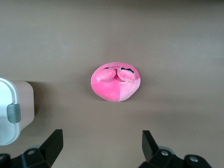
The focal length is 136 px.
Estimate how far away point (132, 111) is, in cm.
59.7
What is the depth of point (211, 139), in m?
0.605
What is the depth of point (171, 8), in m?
0.535
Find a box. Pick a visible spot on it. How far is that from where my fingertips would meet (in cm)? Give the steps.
Where the fingertips would meet: pixel (104, 133), depth ≈ 16.4 cm
Box: pixel (14, 112), depth ≈ 44.7 cm
Ahead = object depth - fingertip depth = 44.7 - 16.4 = 28.3 cm
Right of the fingertips ≈ -31.8 cm
Down from the fingertips ≈ 3.2 cm
Straight-line distance = √(ahead² + right² + down²) = √(28.3² + (-31.8)² + 3.2²) = 42.7 cm
